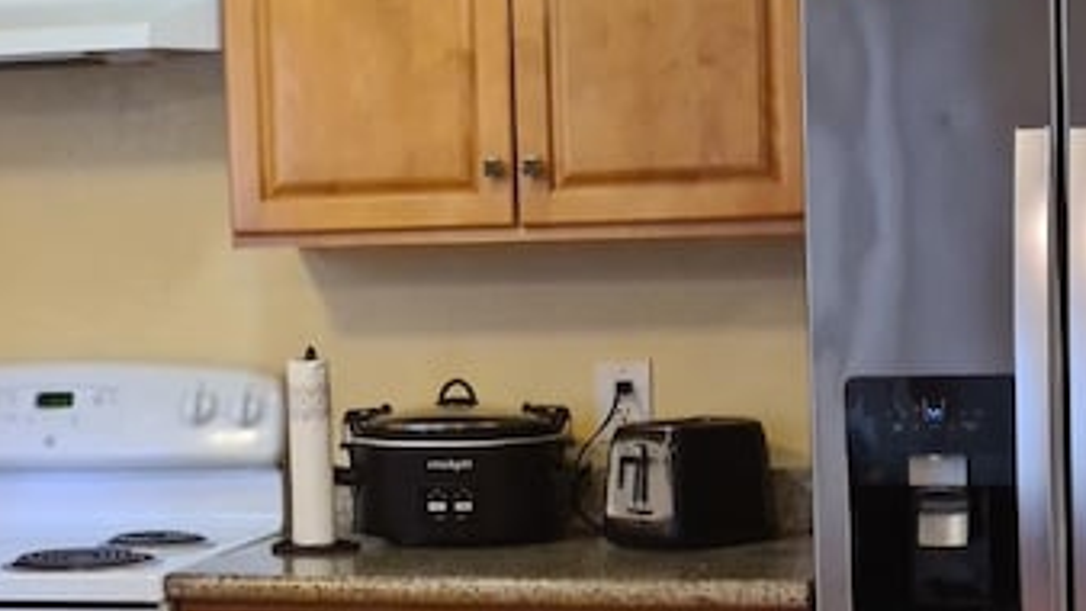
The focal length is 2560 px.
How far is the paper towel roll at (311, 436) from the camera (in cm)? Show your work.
Opposite edges: (308, 345), (312, 550)
Physical size ≈ 30.9 cm
Apparent size = √((312 − 308)² + (550 − 345)²) = 205 px
Distance = focal length × physical size / apparent size = 2560 × 30.9 / 205 = 385.9 cm
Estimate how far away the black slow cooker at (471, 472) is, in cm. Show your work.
Opposite edges: (345, 461), (573, 461)
Physical size ≈ 33.9 cm
Apparent size = 573 − 345 = 228 px
Distance = focal length × physical size / apparent size = 2560 × 33.9 / 228 = 380.6 cm
